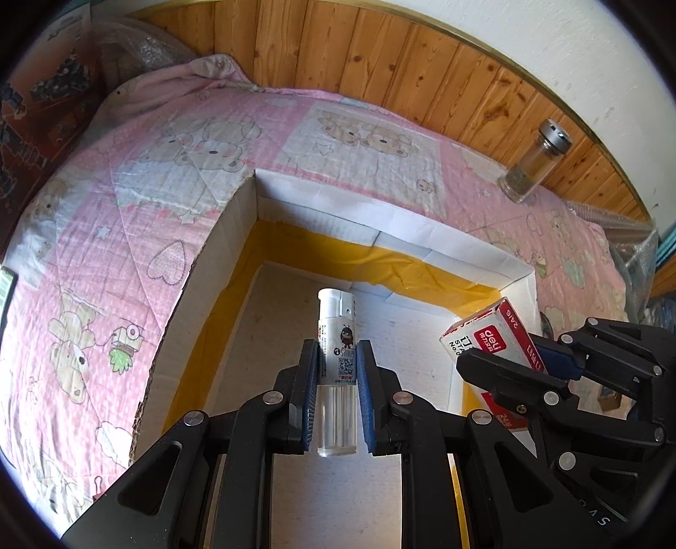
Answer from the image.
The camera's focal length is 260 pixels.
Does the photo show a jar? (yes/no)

yes

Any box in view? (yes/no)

yes

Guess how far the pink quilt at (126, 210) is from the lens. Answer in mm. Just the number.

247

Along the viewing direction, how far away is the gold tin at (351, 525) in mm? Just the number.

gold tin not found

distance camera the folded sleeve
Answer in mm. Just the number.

not in the image

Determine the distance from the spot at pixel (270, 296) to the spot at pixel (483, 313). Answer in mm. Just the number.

188

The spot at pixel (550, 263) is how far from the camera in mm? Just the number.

360

